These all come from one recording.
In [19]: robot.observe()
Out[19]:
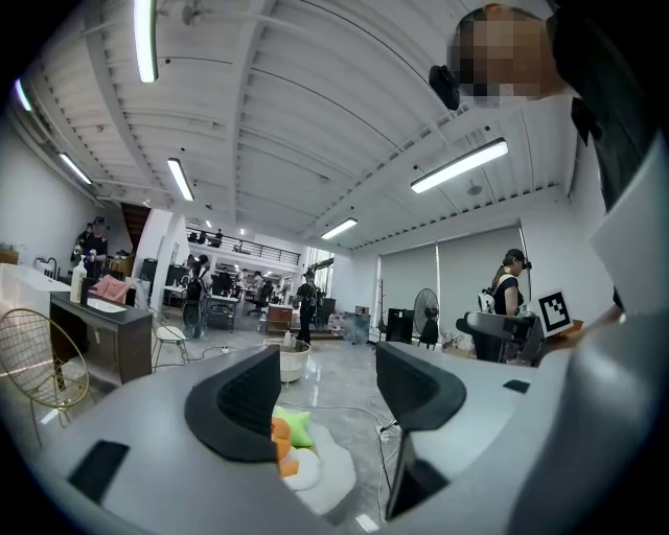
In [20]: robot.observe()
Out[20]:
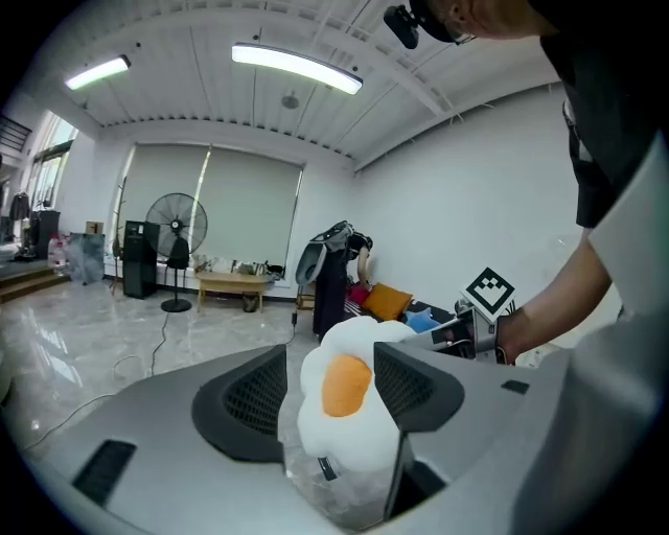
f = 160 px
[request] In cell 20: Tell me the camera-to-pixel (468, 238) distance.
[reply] 1.08 m
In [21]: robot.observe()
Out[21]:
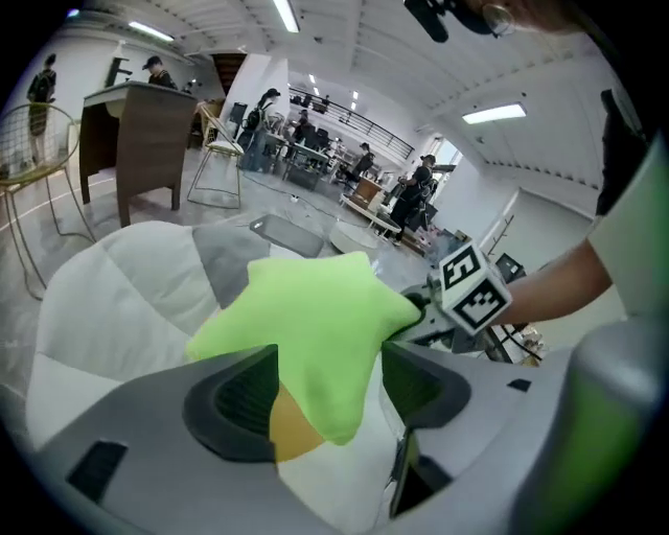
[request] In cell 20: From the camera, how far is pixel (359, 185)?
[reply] 2.75 m
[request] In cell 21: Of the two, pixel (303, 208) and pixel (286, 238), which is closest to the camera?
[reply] Pixel (286, 238)
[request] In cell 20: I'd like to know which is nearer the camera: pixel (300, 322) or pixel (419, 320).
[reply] Pixel (419, 320)
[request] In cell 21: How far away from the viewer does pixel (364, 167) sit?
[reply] 3.40 m
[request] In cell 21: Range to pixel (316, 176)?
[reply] 3.00 m
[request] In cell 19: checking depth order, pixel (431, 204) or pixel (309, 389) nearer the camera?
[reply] Pixel (309, 389)
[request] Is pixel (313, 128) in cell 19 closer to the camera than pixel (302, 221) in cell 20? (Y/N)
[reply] Y
